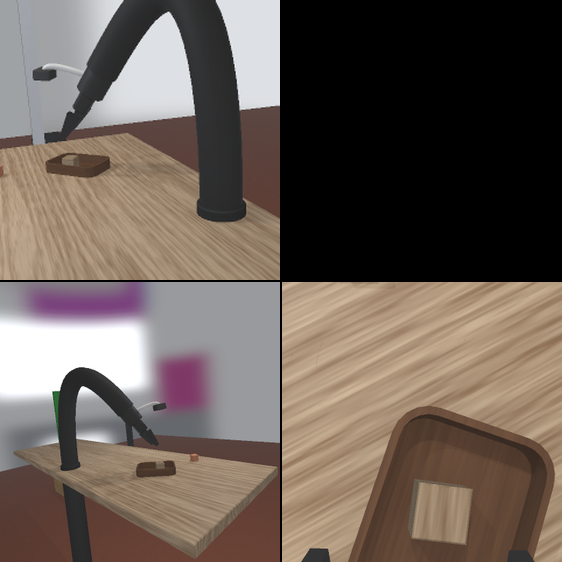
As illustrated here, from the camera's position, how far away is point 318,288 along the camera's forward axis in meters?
0.24

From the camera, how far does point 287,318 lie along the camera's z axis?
0.23 metres

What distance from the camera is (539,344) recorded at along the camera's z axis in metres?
0.25

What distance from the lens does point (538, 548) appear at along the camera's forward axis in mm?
238

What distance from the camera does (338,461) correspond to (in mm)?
229

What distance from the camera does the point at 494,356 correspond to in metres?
0.25

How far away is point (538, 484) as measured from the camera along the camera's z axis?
22.5 cm
